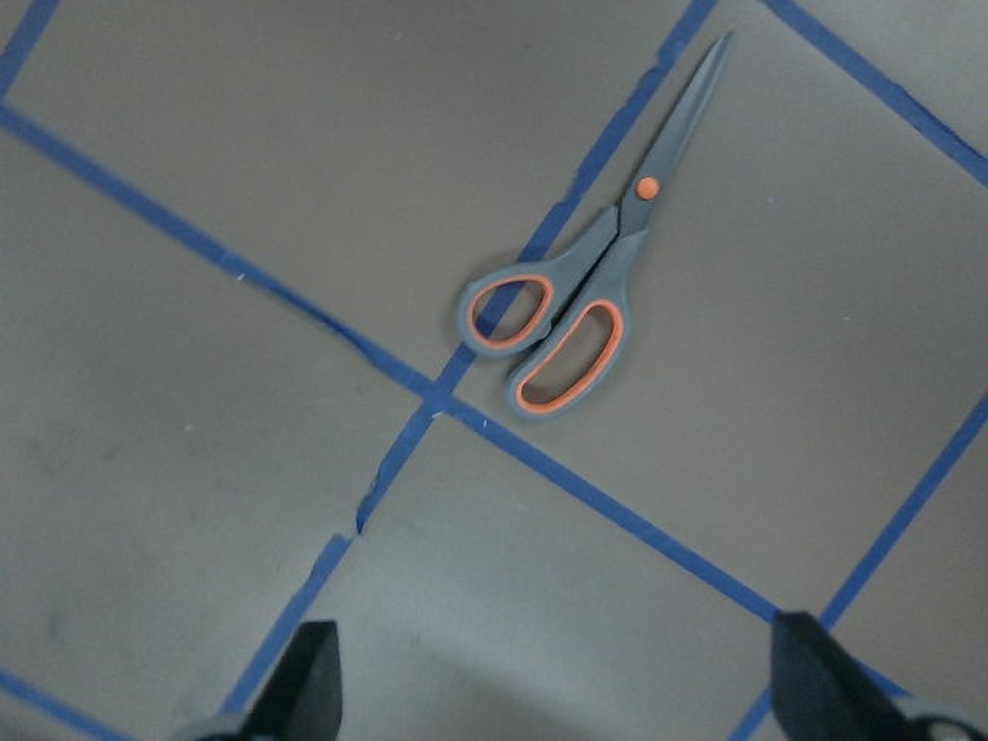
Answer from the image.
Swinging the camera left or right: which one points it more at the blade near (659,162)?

right

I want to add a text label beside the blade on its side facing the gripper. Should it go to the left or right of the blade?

left

